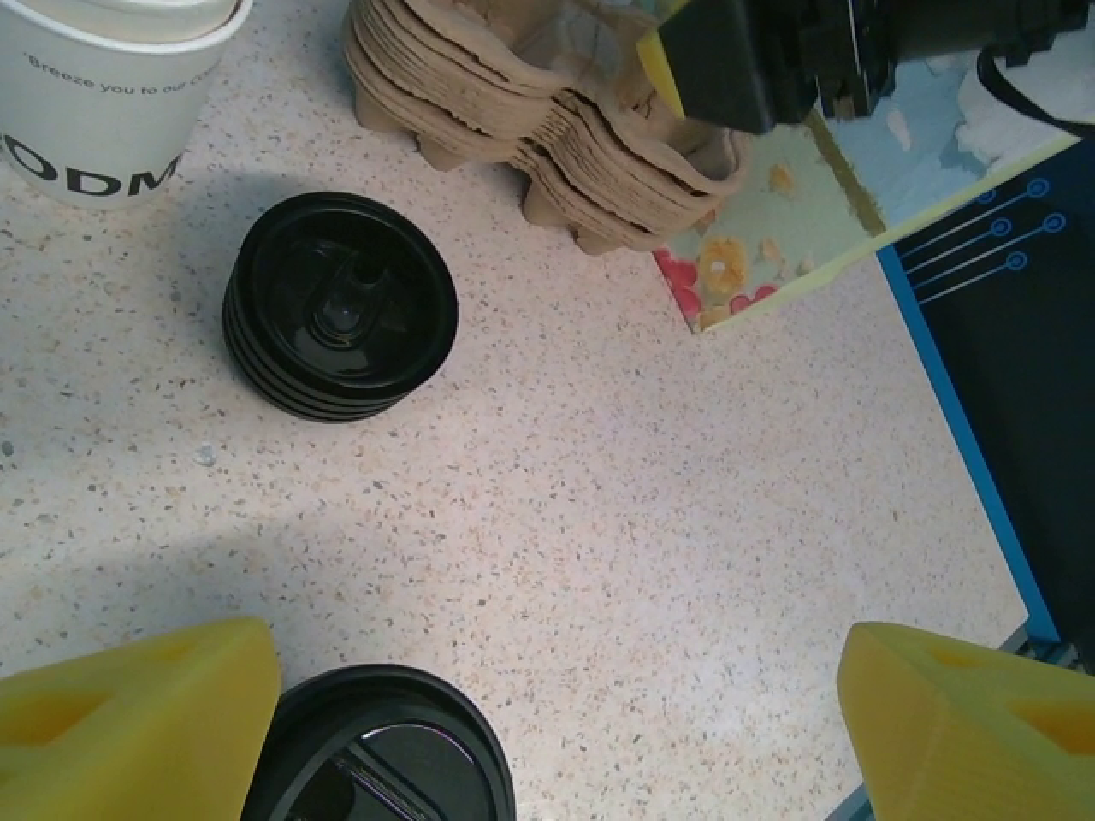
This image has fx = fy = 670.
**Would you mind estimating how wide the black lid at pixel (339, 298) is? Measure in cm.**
The physical width of the black lid at pixel (339, 298) comes out to 8.7 centimeters.

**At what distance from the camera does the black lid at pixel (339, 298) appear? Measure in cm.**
In this image, the depth of the black lid at pixel (339, 298) is roughly 28.0 centimeters.

